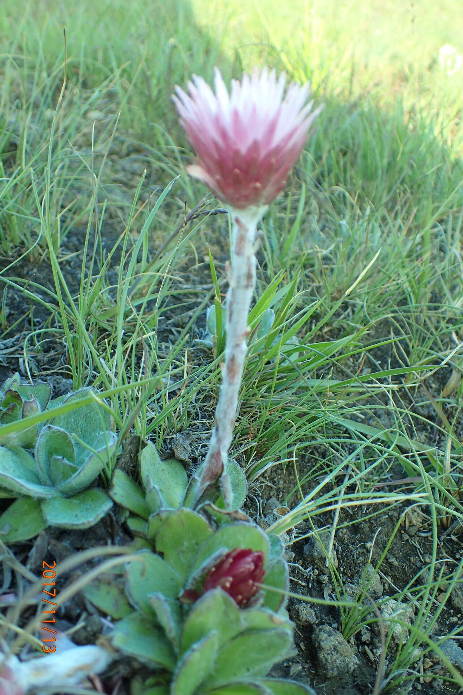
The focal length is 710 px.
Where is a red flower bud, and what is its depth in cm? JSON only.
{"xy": [237, 575], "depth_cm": 16.1}
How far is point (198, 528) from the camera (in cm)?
17.7
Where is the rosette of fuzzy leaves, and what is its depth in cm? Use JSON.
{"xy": [169, 491], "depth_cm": 19.8}
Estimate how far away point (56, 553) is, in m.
0.177
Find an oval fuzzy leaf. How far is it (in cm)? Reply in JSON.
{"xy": [250, 655], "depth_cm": 16.1}
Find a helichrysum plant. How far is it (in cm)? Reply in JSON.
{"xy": [246, 186], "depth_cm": 14.6}
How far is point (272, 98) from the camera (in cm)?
14.9
